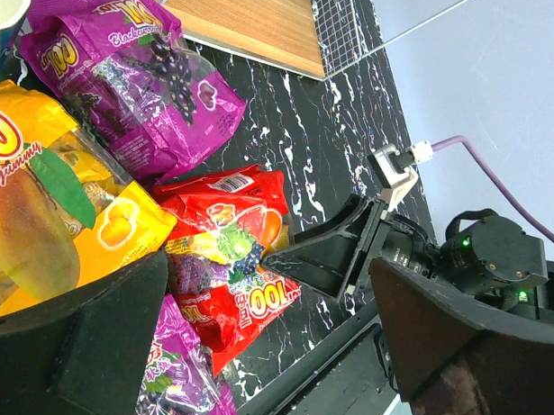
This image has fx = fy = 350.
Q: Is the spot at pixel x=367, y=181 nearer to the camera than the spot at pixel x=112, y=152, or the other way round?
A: spot at pixel x=112, y=152
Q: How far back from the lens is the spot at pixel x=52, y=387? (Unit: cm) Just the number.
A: 6.8
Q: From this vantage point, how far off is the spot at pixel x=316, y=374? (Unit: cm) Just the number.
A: 45.2
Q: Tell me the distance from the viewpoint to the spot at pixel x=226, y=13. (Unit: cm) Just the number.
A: 43.1
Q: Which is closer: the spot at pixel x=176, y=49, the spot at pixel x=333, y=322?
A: spot at pixel x=176, y=49
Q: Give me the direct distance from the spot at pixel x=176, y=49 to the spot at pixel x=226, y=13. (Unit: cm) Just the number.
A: 17.5
